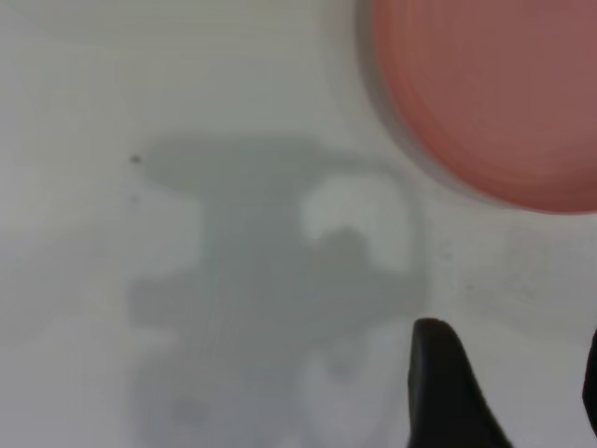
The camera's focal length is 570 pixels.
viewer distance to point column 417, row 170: 31.5 centimeters
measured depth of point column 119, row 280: 30.9 centimeters
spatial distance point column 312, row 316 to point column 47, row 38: 20.3 centimeters
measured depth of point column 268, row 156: 31.0 centimeters
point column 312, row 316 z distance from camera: 31.7 centimeters
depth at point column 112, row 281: 30.8 centimeters
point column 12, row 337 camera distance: 30.6 centimeters
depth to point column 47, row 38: 29.9 centimeters
